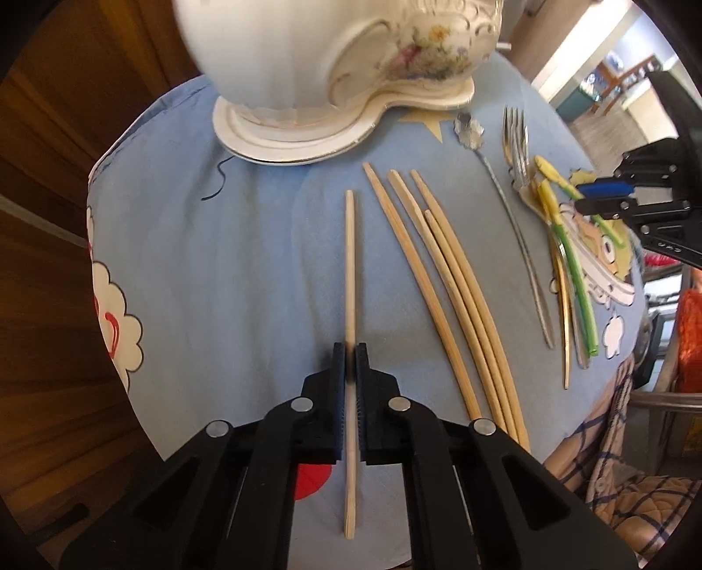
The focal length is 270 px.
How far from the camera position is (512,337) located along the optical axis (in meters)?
0.138

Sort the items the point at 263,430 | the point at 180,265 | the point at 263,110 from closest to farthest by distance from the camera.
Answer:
1. the point at 263,430
2. the point at 263,110
3. the point at 180,265

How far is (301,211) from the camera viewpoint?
136 mm

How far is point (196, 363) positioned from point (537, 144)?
298mm

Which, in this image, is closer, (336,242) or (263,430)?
(263,430)

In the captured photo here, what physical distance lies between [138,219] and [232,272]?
75 millimetres

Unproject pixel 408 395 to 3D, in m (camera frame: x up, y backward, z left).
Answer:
(-0.055, -0.128, -0.031)

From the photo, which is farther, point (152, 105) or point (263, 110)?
point (152, 105)

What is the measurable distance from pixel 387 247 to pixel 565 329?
0.463ft

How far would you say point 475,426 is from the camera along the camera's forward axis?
0.064 metres

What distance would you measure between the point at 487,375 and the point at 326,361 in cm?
9.0

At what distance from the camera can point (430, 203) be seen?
0.144 metres

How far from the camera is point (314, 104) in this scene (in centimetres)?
9.5

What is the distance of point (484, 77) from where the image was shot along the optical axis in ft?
0.572

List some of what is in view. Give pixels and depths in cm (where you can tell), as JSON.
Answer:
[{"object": "blue cartoon cloth", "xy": [219, 272], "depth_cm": 12.5}, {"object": "plaid cushion", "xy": [635, 482]}, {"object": "single bamboo chopstick", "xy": [349, 262], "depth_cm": 13.5}]

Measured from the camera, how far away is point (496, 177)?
156 millimetres

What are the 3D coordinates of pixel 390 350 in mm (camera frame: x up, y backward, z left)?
(-31, -131, -21)

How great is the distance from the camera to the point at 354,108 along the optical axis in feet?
0.388
